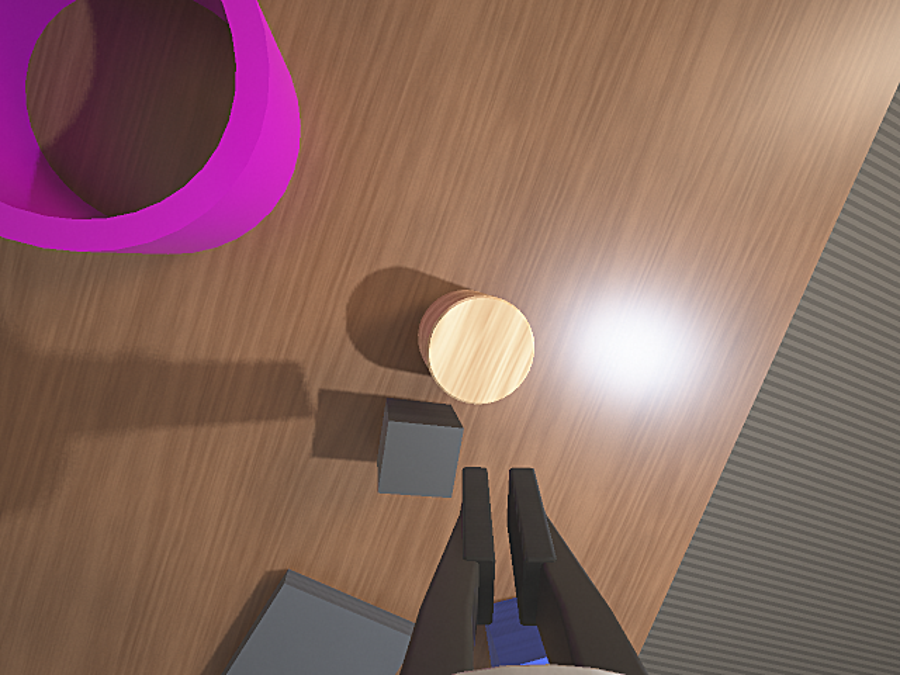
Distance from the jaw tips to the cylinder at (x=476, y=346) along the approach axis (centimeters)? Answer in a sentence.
Moving straight along its axis, the tool tip reaches the level of the cylinder at (x=476, y=346) after 4.1 cm.
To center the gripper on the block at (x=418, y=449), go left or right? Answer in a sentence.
The block at (x=418, y=449) lies to the gripper's left.
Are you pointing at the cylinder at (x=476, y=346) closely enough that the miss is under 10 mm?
No
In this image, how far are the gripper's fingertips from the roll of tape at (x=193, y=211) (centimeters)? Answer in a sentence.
Measured at the fingertips, my distance to the roll of tape at (x=193, y=211) is 10.7 cm.
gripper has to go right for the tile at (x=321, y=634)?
No
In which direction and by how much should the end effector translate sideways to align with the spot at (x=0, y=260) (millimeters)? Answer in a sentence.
Centering the tool tip on the spot at (x=0, y=260) calls for a sideways translation of 163 mm to the left.
